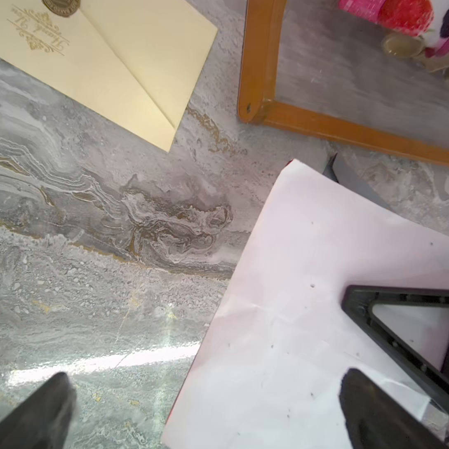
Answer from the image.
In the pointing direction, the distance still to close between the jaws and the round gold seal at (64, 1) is 17.2 centimetres.
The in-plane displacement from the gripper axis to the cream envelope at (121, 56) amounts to 6.5 centimetres left and 10.1 centimetres up.
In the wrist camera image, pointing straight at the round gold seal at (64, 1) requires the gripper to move up.
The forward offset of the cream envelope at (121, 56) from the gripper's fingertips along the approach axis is 17.8 centimetres.
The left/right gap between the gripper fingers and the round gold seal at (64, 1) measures 9.8 centimetres left.
